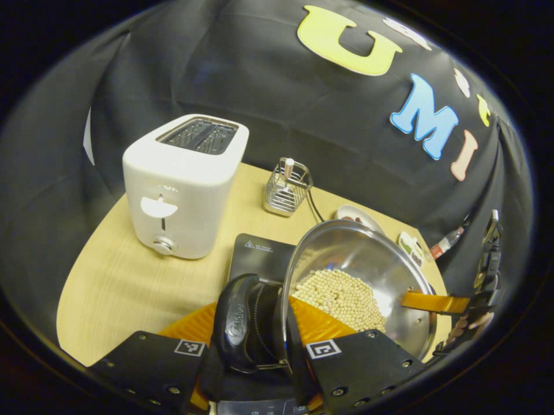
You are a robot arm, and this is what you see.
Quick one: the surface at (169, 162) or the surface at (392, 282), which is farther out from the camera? Looking at the surface at (392, 282) and the surface at (169, 162), the one further back is the surface at (392, 282).
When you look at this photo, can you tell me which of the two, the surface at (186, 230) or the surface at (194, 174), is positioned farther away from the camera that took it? As for the surface at (186, 230) and the surface at (194, 174), the farther away is the surface at (186, 230).
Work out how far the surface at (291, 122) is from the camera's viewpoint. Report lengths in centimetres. Relative to the camera, the surface at (291, 122) sits at a depth of 49.7 centimetres.
